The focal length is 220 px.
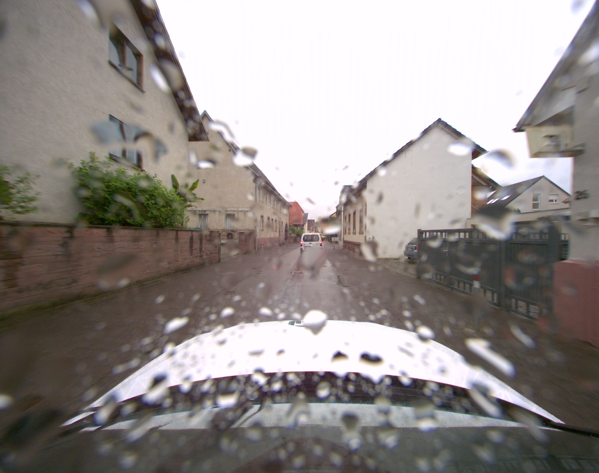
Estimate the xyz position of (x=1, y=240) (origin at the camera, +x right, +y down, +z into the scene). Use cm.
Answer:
(-453, 8, 336)

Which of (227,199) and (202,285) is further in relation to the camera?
(227,199)

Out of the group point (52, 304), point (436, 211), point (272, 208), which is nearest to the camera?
point (52, 304)

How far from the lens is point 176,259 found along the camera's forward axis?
25.5 ft

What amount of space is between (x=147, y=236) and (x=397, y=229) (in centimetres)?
1371

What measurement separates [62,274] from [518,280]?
8.48m

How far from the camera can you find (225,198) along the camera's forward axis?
21.6m

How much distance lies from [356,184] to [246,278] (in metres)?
10.2

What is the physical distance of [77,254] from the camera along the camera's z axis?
14.6 feet

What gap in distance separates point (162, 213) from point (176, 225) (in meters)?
1.05

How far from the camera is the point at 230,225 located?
21.6m

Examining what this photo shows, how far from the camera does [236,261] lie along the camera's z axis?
1268 centimetres

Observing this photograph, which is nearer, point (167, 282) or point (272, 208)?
point (167, 282)

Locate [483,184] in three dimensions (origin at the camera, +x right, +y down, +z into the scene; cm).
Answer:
(1319, -370, 1646)

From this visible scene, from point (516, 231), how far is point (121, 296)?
818 cm

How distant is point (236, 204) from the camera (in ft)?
70.6

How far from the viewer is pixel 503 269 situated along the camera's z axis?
4450 mm

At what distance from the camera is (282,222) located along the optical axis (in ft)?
118

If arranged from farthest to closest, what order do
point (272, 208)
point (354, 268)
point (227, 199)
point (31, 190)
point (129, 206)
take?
1. point (272, 208)
2. point (227, 199)
3. point (354, 268)
4. point (129, 206)
5. point (31, 190)

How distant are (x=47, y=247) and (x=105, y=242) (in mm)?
1167

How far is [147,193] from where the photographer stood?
641cm

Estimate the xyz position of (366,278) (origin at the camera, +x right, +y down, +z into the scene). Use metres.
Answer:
(2.23, 1.52, 7.92)

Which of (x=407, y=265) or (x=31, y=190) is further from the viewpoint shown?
(x=407, y=265)
